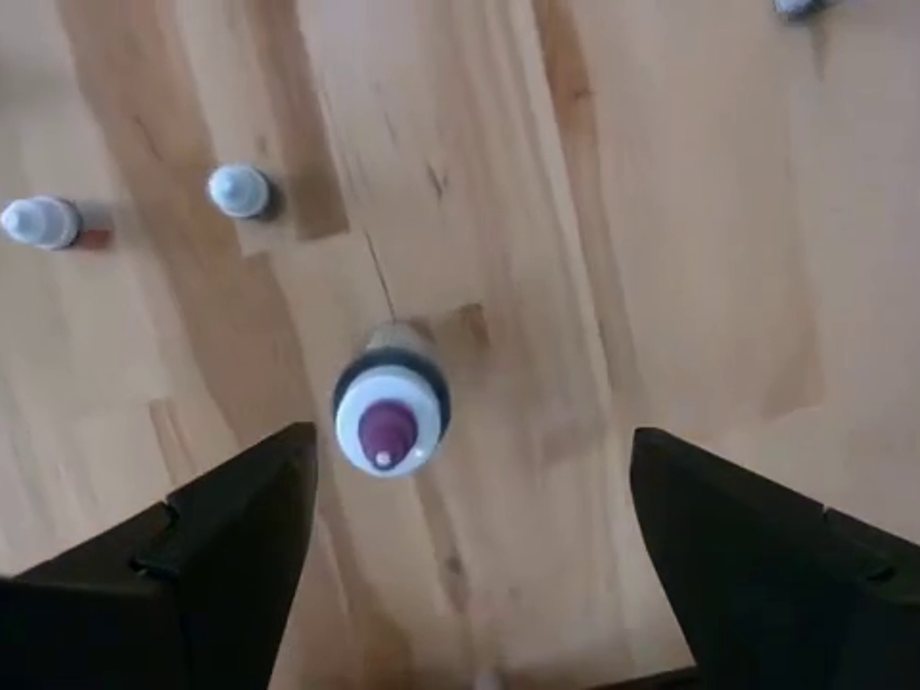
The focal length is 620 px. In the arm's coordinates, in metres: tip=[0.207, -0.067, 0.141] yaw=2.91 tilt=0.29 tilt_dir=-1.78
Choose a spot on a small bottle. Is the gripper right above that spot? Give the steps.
Small bottle: pixel (39, 219)
Spot straight below the gripper: (459, 376)
Offset right in the picture ≈ -0.141 m
Offset up in the picture ≈ 0.057 m
Picture right, in the arm's axes = (cos(yaw), sin(yaw)) = (cos(2.91), sin(2.91)) = (-0.973, 0.230)
Picture up, in the arm's axes = (-sin(yaw), cos(yaw)) = (-0.230, -0.973)
Move = offset right * picture right + offset up * picture up = -0.141 * (-0.973, 0.230) + 0.057 * (-0.230, -0.973) = (0.124, -0.088) m
New position = tip + move = (0.207, -0.067) + (0.124, -0.088) = (0.331, -0.155) m
Length of the move = sqrt(0.124^2 + (-0.088)^2) = 0.152 m
Lined up (within 0.02 m)? 0.152 >= 0.02, so no
